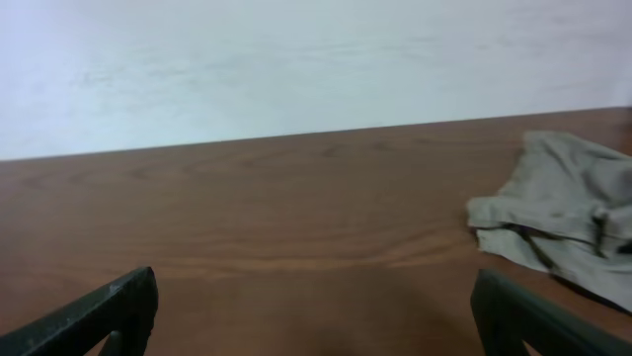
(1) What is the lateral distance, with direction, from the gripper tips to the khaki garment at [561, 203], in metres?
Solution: 0.227 m right
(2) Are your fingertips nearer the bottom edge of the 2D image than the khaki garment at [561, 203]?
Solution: yes
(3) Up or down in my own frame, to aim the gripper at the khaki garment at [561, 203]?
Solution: down
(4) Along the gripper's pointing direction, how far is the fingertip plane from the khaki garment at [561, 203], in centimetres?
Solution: around 18.5 cm
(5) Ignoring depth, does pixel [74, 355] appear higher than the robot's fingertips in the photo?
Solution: no
